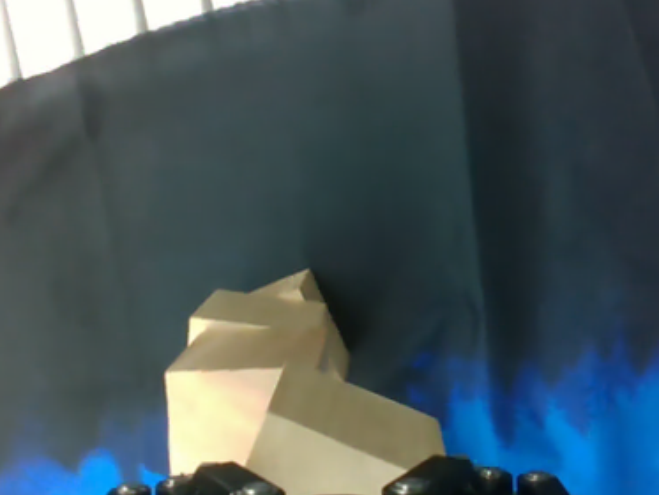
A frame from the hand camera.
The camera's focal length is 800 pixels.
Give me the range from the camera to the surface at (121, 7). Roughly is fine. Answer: 47 centimetres
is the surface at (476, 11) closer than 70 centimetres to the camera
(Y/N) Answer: Y
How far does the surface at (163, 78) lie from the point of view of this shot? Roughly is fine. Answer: 47 centimetres
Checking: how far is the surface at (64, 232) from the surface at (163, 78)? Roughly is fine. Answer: 11 centimetres
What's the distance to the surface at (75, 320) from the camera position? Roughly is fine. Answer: 50 centimetres
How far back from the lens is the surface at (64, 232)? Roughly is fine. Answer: 49 centimetres
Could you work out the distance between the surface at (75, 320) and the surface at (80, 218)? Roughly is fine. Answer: 6 centimetres
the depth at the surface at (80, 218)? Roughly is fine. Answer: 49 centimetres
